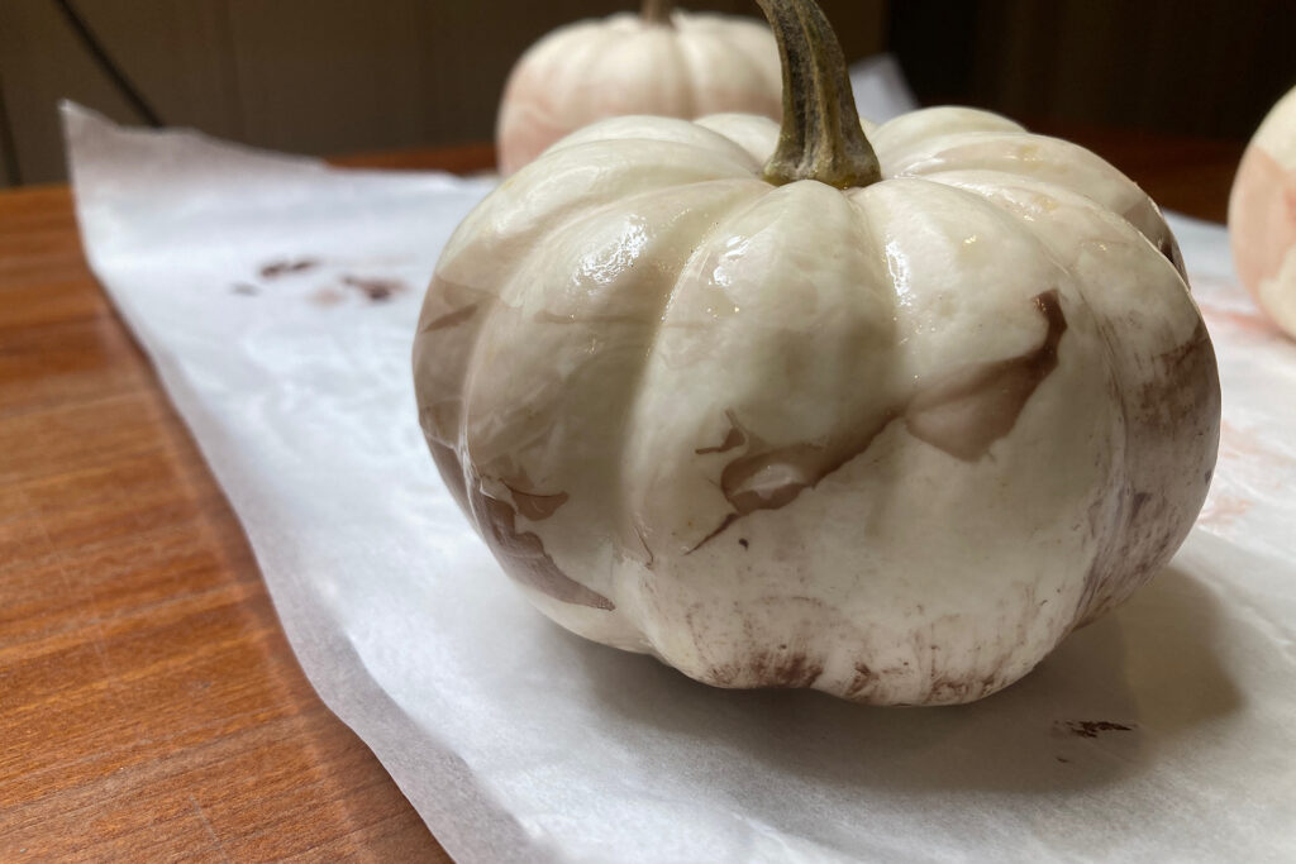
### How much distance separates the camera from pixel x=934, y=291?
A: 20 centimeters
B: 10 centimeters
A

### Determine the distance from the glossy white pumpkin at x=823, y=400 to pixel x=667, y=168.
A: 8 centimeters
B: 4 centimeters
B

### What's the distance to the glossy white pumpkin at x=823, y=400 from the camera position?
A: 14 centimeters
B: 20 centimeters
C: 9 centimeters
B

